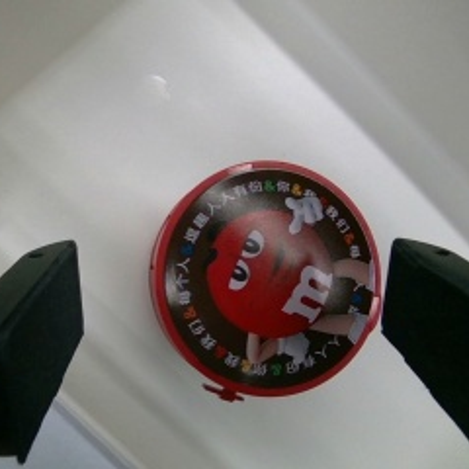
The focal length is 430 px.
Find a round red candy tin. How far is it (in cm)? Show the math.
Pixel: (264, 258)
Edges: (202, 182), (331, 376)
Span in the image = sqrt((331 - 202)^2 + (376 - 182)^2) = 233 px
Real span: about 6.3 cm
Depth = focal length * real span / span in the image = 430 * 6.3 / 233 = 11.6 cm
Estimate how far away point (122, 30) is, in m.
0.19
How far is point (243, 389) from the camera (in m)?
0.11
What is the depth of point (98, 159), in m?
0.18
